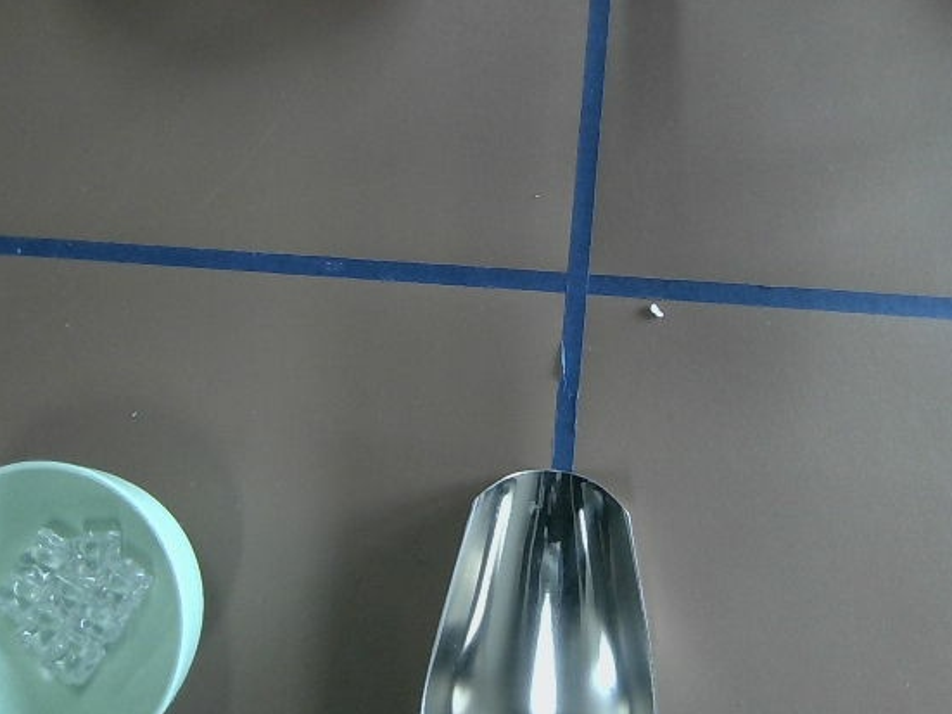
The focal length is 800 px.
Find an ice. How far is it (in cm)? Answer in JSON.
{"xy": [63, 595], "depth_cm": 38.3}
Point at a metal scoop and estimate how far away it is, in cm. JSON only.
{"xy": [539, 621], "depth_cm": 34.9}
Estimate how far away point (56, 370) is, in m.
0.405
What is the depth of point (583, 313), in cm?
38.4
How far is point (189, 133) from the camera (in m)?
0.409
